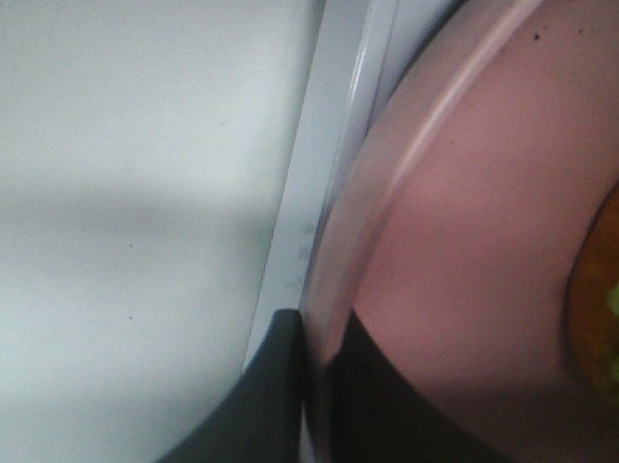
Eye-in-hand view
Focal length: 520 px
A straight line from the spot at pixel (505, 273) to the burger at (607, 289) would be 0.027m long.
The depth at the plate at (467, 218) is 0.128m.
Measured point to point, the spot at pixel (474, 210) and the plate at (467, 218) are 0.003m apart.
The distance from the camera to the spot at pixel (398, 326) is 0.132m.
Out of the burger at (607, 289) and the spot at pixel (164, 376), closest to the camera is the burger at (607, 289).
Measured from the camera, the farther of the spot at pixel (82, 405) and the spot at pixel (505, 273) is the spot at pixel (82, 405).
The photo places the spot at pixel (474, 210) at a depth of 0.128m.
The estimated depth of the spot at pixel (411, 303) from the camera is 0.131m.
